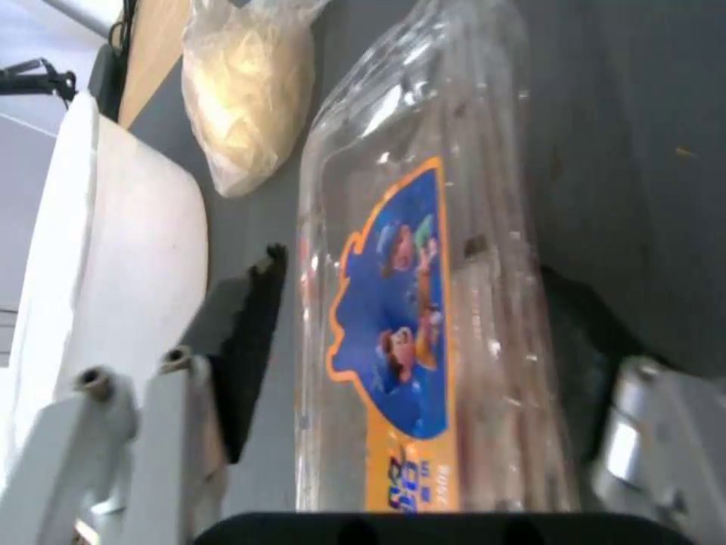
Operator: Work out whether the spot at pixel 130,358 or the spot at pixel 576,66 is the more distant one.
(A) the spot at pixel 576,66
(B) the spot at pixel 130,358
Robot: B
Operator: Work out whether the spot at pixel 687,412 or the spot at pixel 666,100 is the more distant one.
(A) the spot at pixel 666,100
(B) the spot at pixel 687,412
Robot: A
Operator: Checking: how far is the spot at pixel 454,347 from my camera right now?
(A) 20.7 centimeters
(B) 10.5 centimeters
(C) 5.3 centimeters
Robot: B
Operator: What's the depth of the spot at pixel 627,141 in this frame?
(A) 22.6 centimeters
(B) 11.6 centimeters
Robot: B
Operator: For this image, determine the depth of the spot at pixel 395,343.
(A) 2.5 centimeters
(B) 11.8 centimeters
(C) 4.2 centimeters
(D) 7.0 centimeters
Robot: B
